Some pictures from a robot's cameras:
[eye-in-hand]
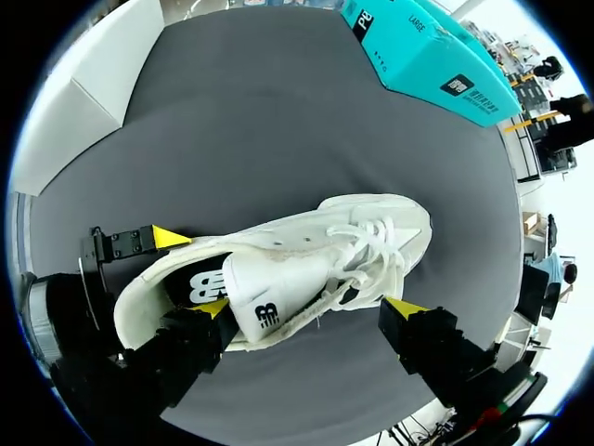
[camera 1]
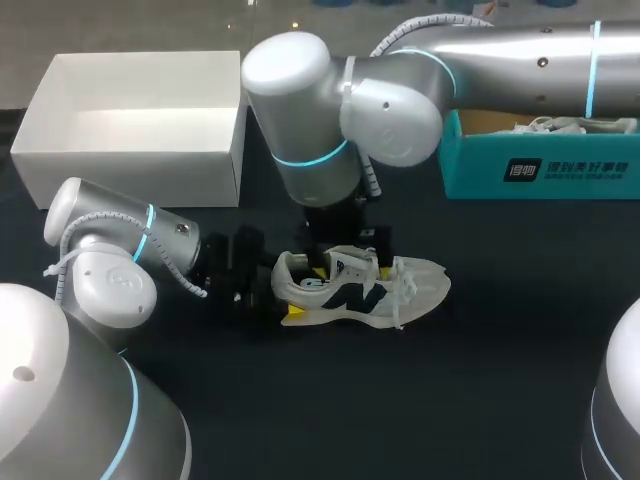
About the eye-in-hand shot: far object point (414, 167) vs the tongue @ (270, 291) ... point (414, 167)
